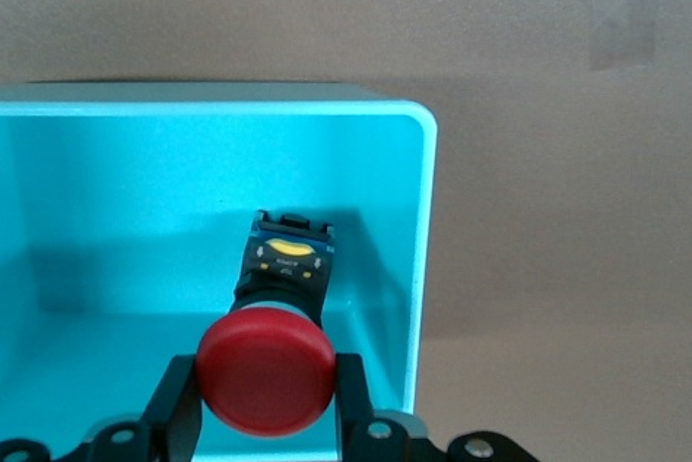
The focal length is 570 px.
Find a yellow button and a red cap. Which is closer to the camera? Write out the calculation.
Yellow button: pixel (286, 247), depth ≈ 18.3 cm
Red cap: pixel (266, 363), depth ≈ 14.7 cm
Depths: 14.7 < 18.3
Closer: red cap
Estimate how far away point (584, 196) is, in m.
0.220
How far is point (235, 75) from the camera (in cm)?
19.8
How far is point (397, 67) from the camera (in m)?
0.201
